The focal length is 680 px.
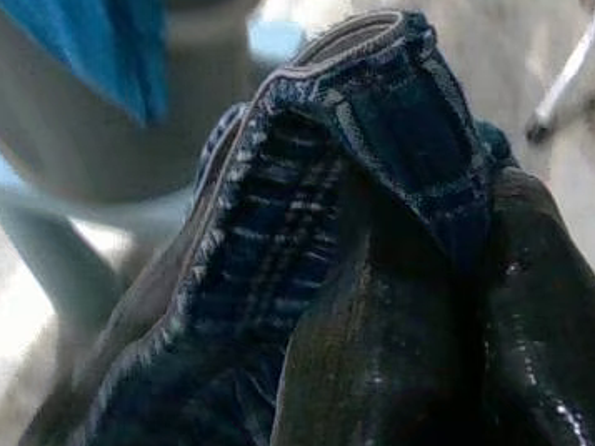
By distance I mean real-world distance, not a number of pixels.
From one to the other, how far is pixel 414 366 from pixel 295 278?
4.4 cm

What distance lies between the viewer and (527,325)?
5.9 centimetres

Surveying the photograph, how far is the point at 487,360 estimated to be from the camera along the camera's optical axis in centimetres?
6.1

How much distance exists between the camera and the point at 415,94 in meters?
0.06

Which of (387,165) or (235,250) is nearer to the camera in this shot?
(387,165)

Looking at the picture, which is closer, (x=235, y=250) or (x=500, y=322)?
(x=500, y=322)

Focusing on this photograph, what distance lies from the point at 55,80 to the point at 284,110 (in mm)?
434

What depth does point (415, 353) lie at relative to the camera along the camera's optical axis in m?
0.06

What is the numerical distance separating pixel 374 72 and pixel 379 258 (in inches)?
0.70

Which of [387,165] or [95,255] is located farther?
[95,255]

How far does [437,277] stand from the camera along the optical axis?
2.55 inches

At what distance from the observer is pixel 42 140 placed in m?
0.54

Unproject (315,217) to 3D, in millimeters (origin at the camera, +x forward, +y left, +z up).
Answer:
(94, -3, 1)

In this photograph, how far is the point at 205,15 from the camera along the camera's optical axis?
0.47 metres

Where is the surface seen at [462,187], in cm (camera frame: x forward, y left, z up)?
(6.7, -1.7, 0.4)

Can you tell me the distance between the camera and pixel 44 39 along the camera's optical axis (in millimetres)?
394

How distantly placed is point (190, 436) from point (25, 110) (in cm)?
44.7
